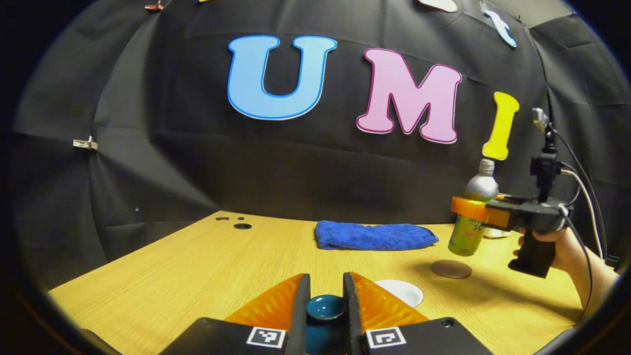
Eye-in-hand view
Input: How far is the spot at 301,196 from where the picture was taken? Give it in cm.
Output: Roughly 68.1 cm.
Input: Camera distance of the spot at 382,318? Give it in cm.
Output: Roughly 7.7 cm.
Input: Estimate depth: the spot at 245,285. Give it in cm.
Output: Roughly 28.9 cm.
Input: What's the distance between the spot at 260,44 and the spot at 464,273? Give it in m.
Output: Roughly 0.874 m.
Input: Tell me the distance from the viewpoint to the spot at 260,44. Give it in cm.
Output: Roughly 53.5 cm.
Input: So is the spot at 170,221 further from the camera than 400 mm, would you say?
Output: Yes.
